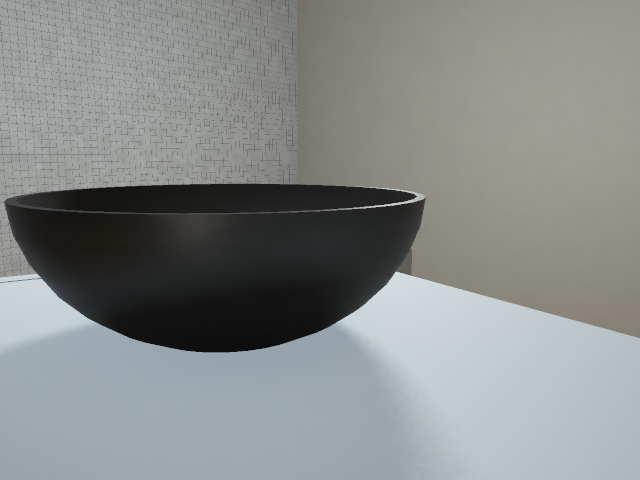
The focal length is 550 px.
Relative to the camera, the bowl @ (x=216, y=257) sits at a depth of 0.13 metres.
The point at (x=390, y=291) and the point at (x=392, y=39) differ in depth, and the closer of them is the point at (x=390, y=291).
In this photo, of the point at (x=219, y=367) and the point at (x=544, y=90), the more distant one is the point at (x=544, y=90).
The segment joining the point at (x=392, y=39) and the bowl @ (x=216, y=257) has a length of 3.49 metres.
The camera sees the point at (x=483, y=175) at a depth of 3.12 metres.
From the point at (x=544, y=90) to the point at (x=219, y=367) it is 3.06 metres.
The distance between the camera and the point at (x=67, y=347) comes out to 0.18 metres.
